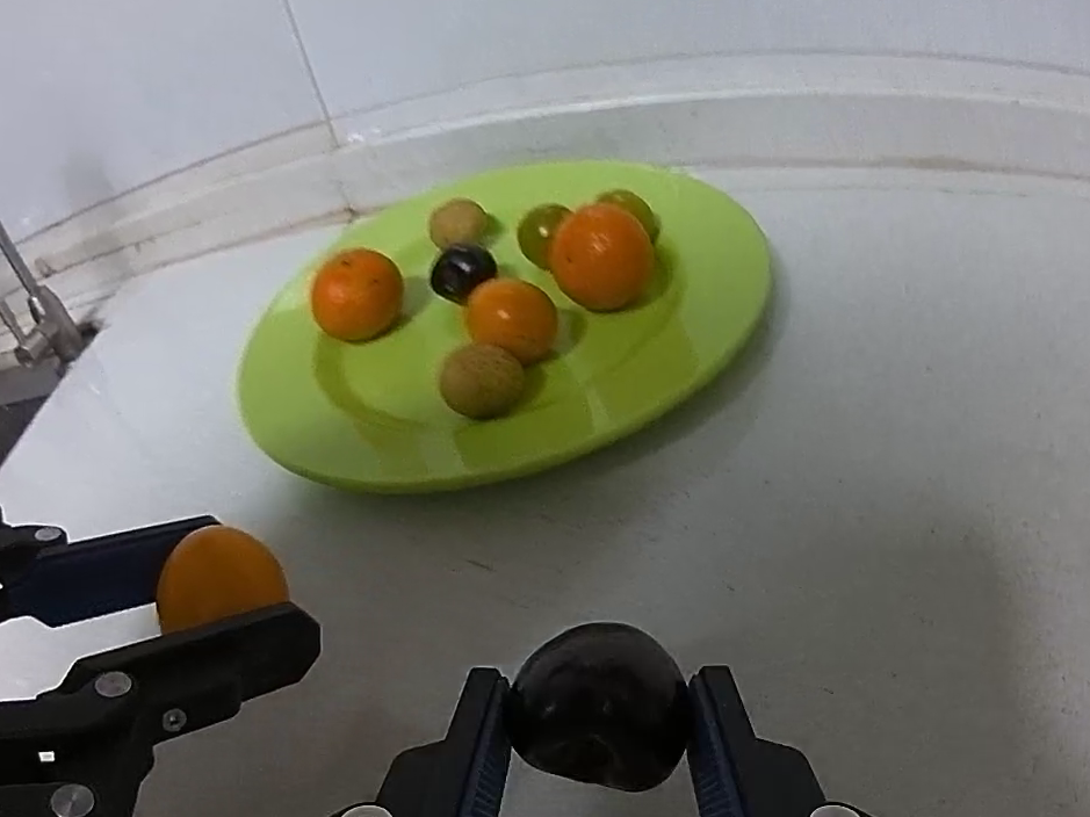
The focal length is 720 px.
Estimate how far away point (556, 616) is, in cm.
18.9
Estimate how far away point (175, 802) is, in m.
0.165
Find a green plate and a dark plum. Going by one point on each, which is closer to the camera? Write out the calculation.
Green plate: pixel (704, 347), depth ≈ 22.5 cm
Dark plum: pixel (598, 724), depth ≈ 10.2 cm
Compare the depths: 10.2 < 22.5
Closer: dark plum
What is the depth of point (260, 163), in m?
0.379
